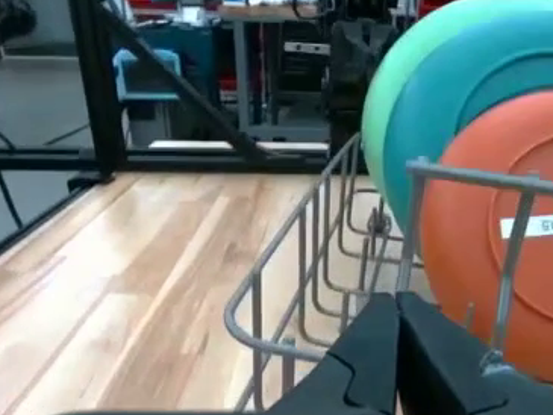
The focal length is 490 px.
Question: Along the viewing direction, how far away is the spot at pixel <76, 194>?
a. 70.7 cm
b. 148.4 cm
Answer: a

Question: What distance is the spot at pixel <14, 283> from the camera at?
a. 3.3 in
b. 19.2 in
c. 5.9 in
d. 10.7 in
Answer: b

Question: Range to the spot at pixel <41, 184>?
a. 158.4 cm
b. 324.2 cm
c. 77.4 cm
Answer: c

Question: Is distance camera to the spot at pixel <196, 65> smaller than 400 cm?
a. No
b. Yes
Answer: b

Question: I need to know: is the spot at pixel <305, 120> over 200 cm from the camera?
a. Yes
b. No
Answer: a

